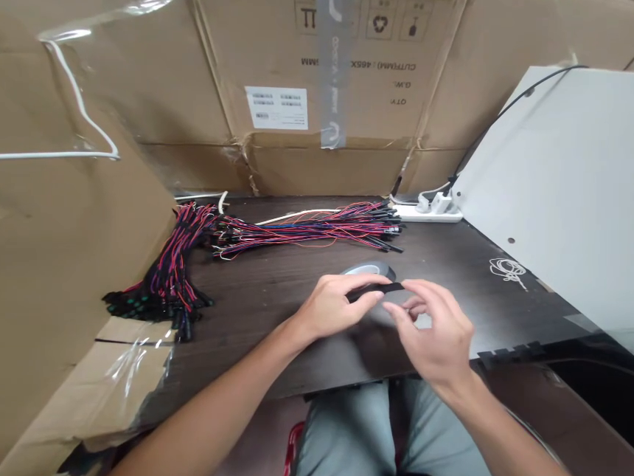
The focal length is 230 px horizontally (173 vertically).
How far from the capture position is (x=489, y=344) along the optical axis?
0.304 meters

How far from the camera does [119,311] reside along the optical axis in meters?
0.331

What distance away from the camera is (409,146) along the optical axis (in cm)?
46.7

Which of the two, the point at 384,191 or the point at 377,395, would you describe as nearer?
the point at 377,395

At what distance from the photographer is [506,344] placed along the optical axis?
0.992 feet

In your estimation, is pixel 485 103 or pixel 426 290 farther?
pixel 485 103

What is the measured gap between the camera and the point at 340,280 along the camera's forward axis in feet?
0.852

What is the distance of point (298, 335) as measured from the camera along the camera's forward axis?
24.9cm

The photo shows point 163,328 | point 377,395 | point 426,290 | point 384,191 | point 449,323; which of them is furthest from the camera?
point 384,191

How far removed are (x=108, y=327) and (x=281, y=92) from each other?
527mm

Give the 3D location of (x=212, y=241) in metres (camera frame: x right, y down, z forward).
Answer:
(-0.192, 0.008, 0.451)

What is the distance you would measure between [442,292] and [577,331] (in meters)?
0.283

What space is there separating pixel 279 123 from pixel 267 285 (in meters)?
0.390

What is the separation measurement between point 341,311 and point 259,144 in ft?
1.447

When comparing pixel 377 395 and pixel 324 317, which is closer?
pixel 324 317

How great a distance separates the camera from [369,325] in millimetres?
327

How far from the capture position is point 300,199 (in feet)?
2.051

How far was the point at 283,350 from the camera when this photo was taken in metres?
0.246

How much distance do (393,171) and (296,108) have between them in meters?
0.275

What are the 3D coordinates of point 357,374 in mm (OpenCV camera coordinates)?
(51, 223, 284)

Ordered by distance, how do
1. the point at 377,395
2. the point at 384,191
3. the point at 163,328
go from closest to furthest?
the point at 163,328 → the point at 377,395 → the point at 384,191

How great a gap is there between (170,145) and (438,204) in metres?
0.579

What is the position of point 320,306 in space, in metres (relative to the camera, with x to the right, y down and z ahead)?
(0.005, 0.099, 0.255)
